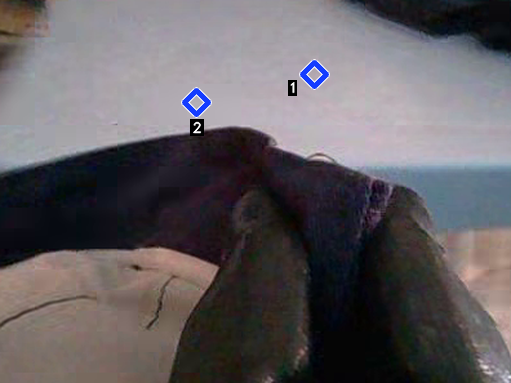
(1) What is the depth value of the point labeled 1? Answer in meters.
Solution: 0.302 metres
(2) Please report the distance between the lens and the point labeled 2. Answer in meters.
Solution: 0.255 metres
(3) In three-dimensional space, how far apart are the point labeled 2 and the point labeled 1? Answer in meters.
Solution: 0.082 metres
